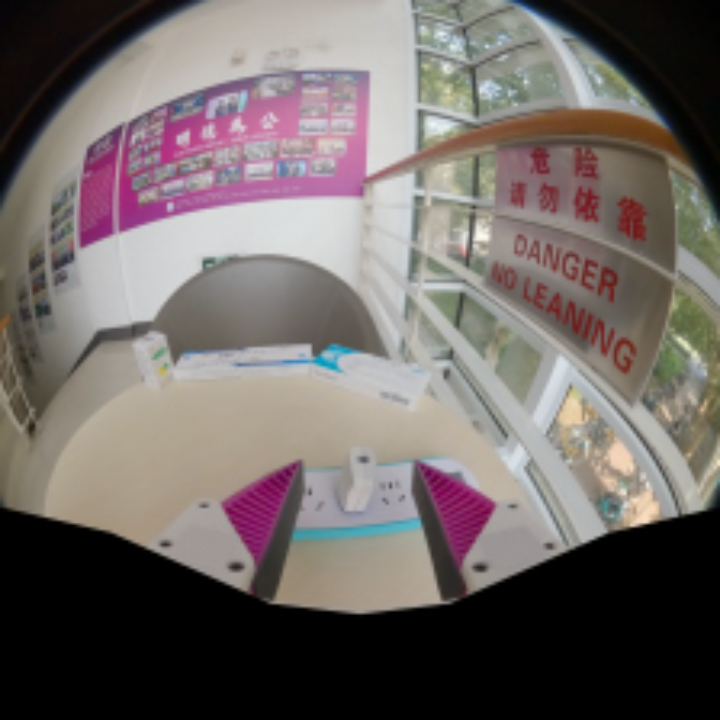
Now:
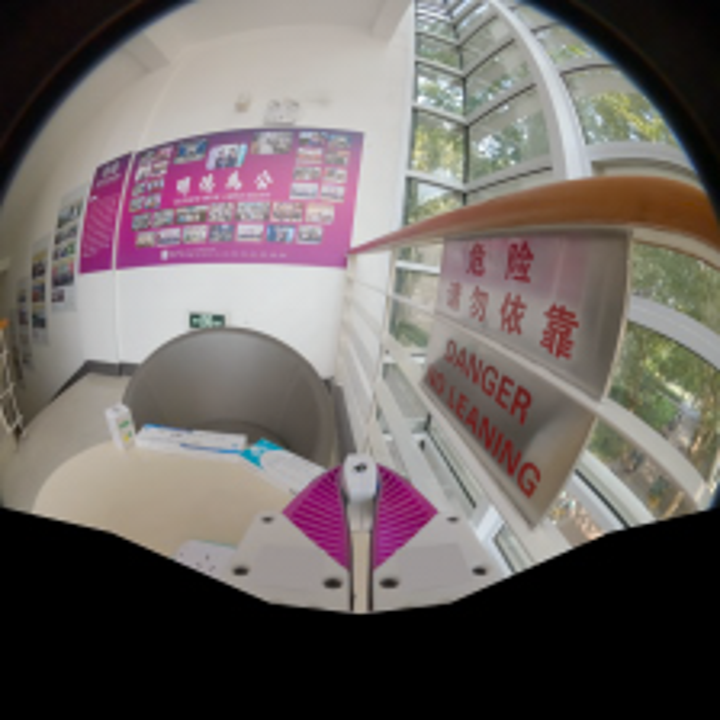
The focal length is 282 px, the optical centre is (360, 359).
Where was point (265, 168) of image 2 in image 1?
[269, 110]
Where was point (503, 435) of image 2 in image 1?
[592, 316]
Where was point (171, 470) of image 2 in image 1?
[226, 395]
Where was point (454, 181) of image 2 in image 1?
[465, 115]
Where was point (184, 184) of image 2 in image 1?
[184, 137]
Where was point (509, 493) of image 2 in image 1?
[604, 374]
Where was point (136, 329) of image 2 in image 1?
[147, 286]
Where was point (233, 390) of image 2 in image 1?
[265, 320]
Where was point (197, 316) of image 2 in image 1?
[211, 261]
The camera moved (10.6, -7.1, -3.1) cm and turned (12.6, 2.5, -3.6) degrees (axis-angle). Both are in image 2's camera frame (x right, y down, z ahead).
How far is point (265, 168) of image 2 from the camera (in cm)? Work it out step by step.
In image 1: (269, 110)
Lens distortion: too large to triangulate
Depth ≈ 172.6 cm
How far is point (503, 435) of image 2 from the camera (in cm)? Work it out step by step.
In image 1: (592, 316)
Lens distortion: too large to triangulate
Depth ≈ 30.7 cm
